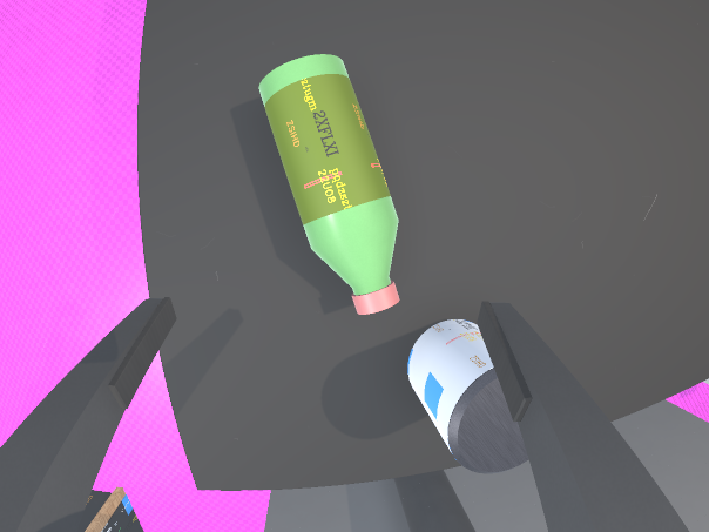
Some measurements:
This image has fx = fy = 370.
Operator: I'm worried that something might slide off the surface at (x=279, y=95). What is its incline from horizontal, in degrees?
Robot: 38°
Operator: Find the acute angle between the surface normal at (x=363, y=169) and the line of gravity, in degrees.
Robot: 30°
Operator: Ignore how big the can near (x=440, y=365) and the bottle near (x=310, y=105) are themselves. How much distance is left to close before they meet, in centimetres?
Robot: 4.1 centimeters
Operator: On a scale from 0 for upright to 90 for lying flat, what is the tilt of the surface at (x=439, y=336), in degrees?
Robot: 0°
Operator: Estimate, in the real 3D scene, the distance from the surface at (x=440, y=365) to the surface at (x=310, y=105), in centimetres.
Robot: 17.7 centimeters
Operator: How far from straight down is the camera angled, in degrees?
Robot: 7°
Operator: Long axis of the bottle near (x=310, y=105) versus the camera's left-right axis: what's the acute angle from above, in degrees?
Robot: 72°
